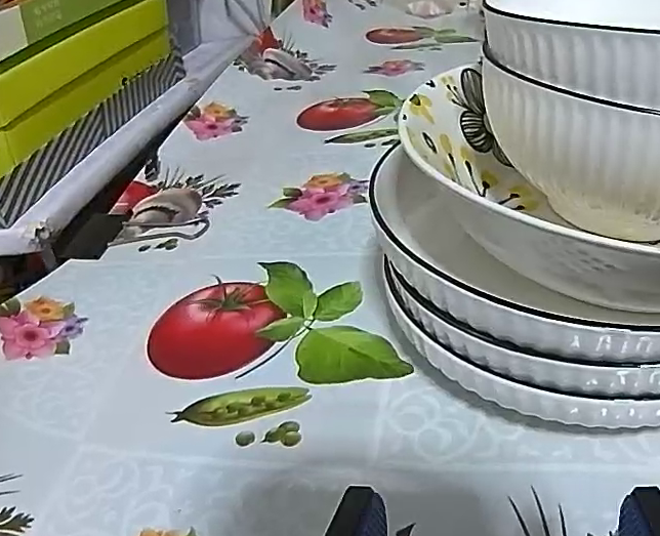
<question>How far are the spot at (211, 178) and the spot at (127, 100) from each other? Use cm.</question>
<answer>22.1</answer>
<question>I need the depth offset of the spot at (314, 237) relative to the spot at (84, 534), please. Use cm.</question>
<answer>13.7</answer>
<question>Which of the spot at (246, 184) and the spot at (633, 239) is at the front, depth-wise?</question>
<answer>spot at (633, 239)</answer>
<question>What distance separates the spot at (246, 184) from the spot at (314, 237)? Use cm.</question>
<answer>8.9</answer>
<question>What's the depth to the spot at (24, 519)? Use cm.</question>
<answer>20.6</answer>
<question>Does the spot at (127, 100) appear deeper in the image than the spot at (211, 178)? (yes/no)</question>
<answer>yes</answer>
